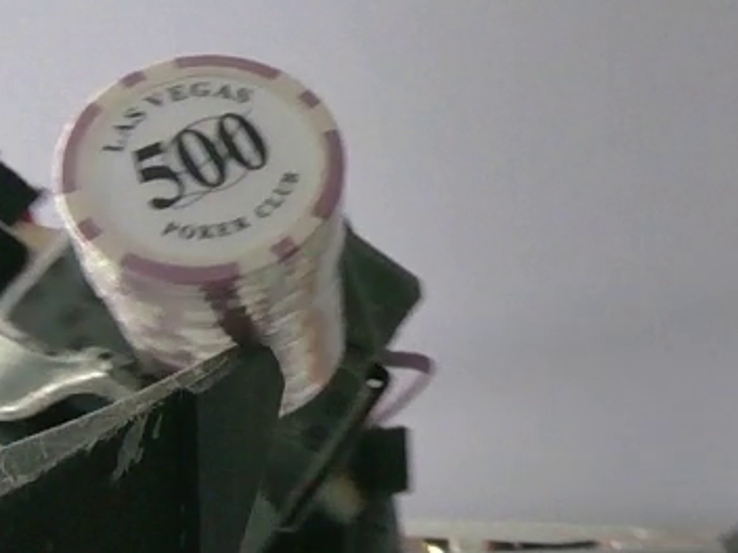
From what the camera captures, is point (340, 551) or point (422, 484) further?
point (422, 484)

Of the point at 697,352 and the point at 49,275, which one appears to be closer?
the point at 49,275

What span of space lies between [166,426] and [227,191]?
0.04 metres

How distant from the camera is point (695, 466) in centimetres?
74.9

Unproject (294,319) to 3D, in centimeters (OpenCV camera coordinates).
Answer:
(-1.1, 0.7, 15.0)

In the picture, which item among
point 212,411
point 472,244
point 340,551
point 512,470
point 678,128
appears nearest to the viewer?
point 212,411

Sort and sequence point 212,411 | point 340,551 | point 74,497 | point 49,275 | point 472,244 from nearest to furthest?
1. point 74,497
2. point 212,411
3. point 49,275
4. point 340,551
5. point 472,244

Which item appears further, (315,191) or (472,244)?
(472,244)

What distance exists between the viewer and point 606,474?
30.05 inches

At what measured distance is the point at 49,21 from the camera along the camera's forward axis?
24.66 inches

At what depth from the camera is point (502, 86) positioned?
1.973 feet

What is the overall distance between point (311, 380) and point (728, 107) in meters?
0.50

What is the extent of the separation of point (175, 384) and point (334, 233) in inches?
1.25

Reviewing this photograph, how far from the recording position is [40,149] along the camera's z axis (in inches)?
26.48

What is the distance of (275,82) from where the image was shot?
0.14 m

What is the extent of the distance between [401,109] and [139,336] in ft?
1.57

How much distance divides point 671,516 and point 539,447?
0.15m

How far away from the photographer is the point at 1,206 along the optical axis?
308mm

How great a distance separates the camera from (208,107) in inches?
5.58

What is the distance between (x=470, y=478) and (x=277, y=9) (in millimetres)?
413

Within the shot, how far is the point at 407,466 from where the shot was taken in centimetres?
37.6

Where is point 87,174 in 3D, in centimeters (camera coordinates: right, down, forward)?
(-3.8, -1.4, 13.7)

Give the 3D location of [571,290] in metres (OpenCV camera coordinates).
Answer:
(0.152, 0.010, 0.671)
